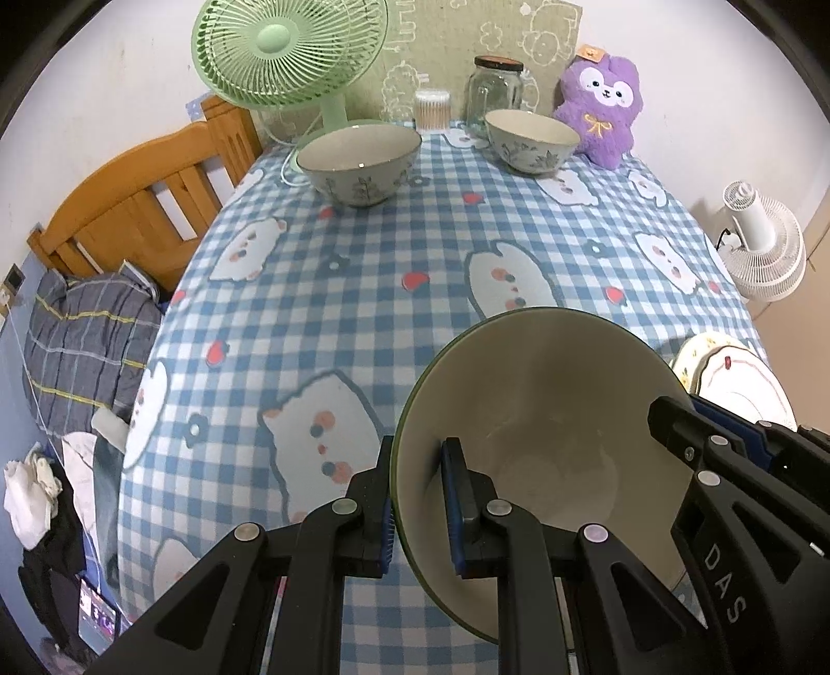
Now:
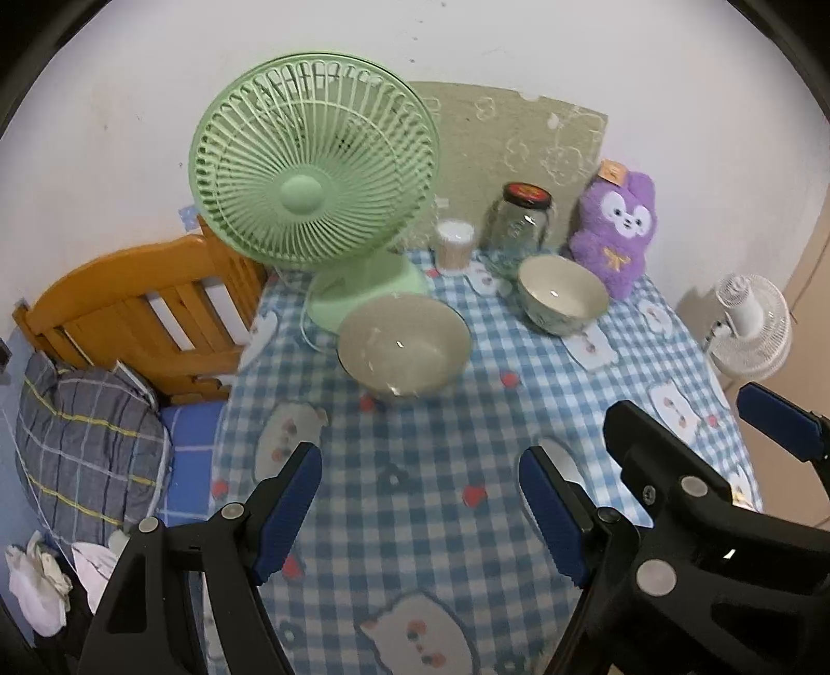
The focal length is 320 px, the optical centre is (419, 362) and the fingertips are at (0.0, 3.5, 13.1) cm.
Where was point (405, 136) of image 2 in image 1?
out of view
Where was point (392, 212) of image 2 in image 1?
[346, 43]
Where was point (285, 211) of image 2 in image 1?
[260, 52]
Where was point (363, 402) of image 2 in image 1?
[323, 213]
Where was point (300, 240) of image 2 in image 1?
[272, 76]
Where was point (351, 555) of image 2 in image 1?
[275, 335]
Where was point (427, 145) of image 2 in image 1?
out of view
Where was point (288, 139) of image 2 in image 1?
[266, 6]
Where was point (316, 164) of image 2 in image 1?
[286, 15]
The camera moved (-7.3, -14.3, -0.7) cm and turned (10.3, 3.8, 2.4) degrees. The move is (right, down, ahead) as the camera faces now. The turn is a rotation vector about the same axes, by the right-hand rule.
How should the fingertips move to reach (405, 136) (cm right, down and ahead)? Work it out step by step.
In image 1: out of view, so can't triangulate
Depth by eye: about 18.8 cm
Right of the camera: about -1.0 cm
Down from the camera: about -16.3 cm
Offset = (right, down, depth) - fingertips = (-1.0, -16.3, 18.8) - (0.0, 3.5, 13.1) = (-1.0, -19.8, 5.7) cm
Between the fingers? no
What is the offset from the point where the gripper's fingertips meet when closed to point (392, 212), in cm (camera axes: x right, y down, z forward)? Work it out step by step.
In image 1: (346, 43)
Lens distortion: too large to triangulate
Depth by eye: about 23.8 cm
Right of the camera: about -2.2 cm
Down from the camera: about -12.2 cm
Offset = (right, down, depth) - fingertips = (-2.2, -12.2, 23.8) - (0.0, 3.5, 13.1) = (-2.2, -15.7, 10.7) cm
Between the fingers? no
